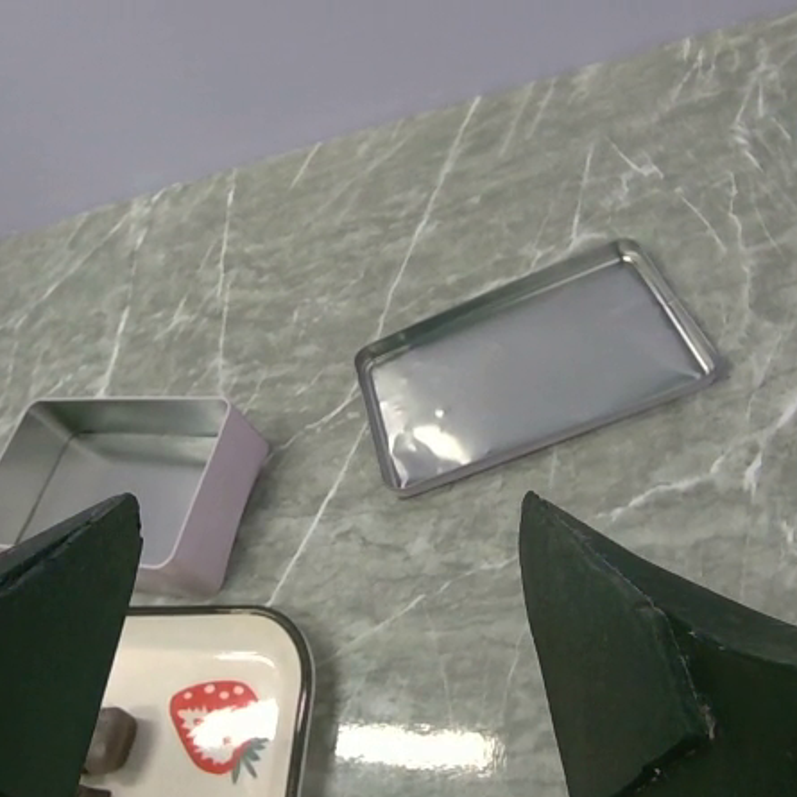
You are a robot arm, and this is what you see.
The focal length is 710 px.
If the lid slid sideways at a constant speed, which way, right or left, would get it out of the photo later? left
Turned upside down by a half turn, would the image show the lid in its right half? no
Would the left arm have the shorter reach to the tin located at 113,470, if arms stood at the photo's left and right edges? yes
